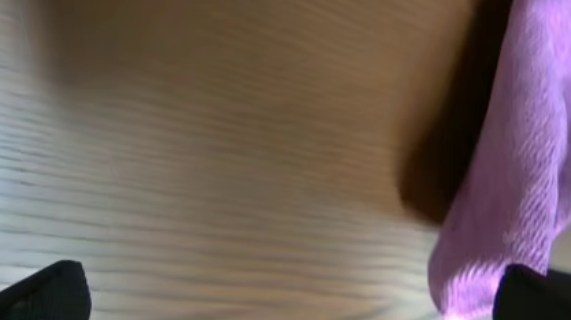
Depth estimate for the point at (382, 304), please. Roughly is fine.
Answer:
Approximately 29 centimeters.
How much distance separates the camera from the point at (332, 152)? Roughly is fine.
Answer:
About 22 centimeters.
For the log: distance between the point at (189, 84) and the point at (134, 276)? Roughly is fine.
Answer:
Around 9 centimeters.
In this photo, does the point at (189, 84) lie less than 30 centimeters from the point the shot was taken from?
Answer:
yes
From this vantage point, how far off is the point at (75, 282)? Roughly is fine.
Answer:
Estimated at 10 centimeters.
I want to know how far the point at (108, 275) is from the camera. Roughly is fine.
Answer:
19 centimeters from the camera.
